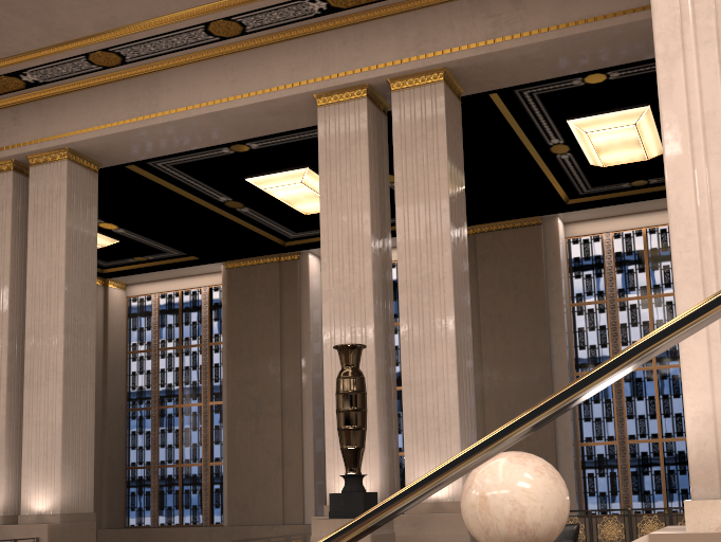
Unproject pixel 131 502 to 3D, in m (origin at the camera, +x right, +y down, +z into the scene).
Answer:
(-5.21, 5.25, 20.95)

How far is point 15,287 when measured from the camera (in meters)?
14.0

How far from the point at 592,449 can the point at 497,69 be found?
8332mm

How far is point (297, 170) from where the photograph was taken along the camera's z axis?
15352 millimetres

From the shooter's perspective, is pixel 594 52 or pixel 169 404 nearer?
pixel 594 52

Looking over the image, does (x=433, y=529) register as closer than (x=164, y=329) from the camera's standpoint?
Yes

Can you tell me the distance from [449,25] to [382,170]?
197 cm

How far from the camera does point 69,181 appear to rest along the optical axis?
13886mm

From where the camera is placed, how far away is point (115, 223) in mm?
17559

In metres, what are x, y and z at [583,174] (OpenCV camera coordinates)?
(3.80, -1.64, 16.04)

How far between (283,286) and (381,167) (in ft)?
26.1

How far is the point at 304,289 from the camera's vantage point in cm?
1963

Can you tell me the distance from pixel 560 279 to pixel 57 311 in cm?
907

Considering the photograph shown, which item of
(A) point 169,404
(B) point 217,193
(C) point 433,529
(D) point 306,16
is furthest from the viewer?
(A) point 169,404

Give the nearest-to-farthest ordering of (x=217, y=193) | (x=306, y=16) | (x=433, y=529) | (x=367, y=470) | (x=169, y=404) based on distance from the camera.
(x=433, y=529) < (x=367, y=470) < (x=306, y=16) < (x=217, y=193) < (x=169, y=404)

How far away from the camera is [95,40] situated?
12.8m

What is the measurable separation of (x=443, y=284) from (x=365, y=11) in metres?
3.66

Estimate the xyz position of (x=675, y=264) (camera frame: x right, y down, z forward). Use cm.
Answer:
(129, -3, 381)

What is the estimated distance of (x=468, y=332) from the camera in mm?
11452

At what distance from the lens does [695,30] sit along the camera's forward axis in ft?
13.1

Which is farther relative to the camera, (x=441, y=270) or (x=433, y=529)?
(x=441, y=270)

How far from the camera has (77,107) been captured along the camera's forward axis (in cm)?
1380

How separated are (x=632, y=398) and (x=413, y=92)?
8186mm
